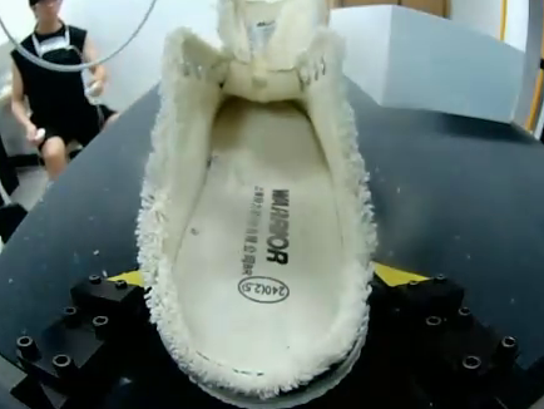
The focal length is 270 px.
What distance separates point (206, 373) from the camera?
6.3 cm

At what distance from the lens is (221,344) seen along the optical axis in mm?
74

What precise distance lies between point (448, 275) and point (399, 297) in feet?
0.239

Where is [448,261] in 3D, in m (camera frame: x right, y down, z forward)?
(0.100, 0.036, 0.126)

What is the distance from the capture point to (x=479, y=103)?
1.008 ft

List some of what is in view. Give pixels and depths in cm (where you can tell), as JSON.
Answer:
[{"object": "insole", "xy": [251, 237], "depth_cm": 11.3}, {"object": "tongue", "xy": [263, 31]}]

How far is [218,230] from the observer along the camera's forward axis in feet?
0.374

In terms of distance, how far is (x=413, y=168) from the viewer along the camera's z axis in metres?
0.201

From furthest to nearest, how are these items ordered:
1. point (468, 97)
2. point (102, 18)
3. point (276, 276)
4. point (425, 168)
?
1. point (102, 18)
2. point (468, 97)
3. point (425, 168)
4. point (276, 276)

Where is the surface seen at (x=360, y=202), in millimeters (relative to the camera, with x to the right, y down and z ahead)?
(31, 0, 90)

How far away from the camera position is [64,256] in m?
0.122

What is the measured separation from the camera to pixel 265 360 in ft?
0.229

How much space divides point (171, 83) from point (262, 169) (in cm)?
7.1

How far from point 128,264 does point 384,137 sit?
0.248 meters

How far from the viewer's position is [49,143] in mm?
826

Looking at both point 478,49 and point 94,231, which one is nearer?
point 94,231

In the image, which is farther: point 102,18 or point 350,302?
point 102,18

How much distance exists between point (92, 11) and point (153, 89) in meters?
1.463
